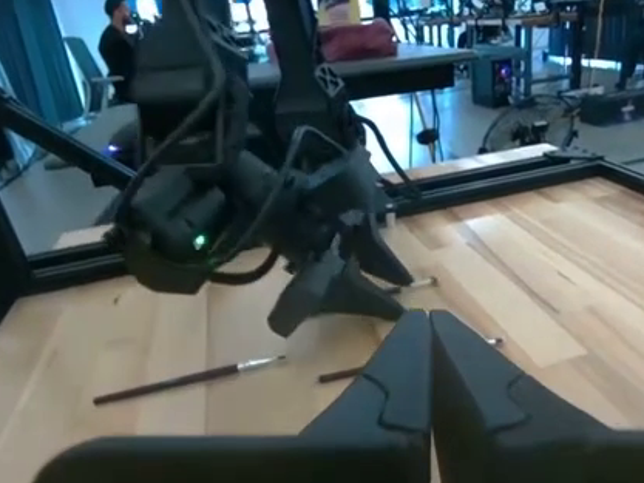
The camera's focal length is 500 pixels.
Prompt: Please tell me the depth of the spot at 132,422 as seen from the camera. I need it in centimeters. Digits only.
Response: 36

Prompt: Please tell me the depth of the spot at 229,101 as seen from the camera. I need it in centimeters. Digits only.
Response: 36

Prompt: Please tell me the depth of the spot at 621,33 as seen from the camera. I need it in centimeters. Digits only.
Response: 395

Prompt: Please tell me the depth of the spot at 326,218 as seen from the camera. I need it in centimeters. Digits only.
Response: 40

Prompt: Please tell me the depth of the spot at 158,131 as seen from the camera. I need it in centimeters. Digits only.
Response: 37

Prompt: Please tell me the depth of the spot at 538,74 as seen from the camera. I need it in centimeters. Digits only.
Response: 449

